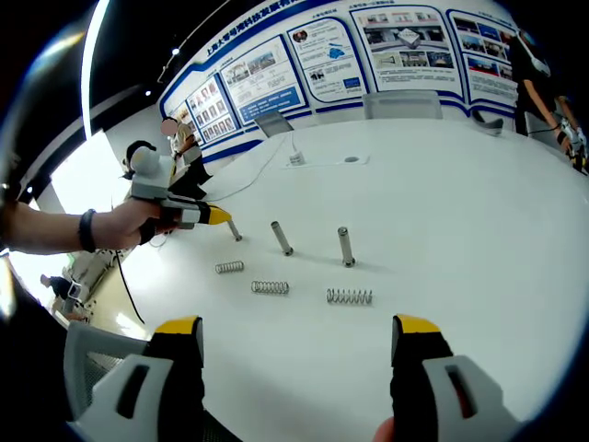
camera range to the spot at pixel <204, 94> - 2.40 m.
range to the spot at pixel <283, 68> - 1.72 m.
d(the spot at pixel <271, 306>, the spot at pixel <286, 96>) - 2.49 m.
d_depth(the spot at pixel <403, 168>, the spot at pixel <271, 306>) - 0.15 m.
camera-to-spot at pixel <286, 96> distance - 2.00 m.
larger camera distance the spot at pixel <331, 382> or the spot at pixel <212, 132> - The spot at pixel <212, 132>.
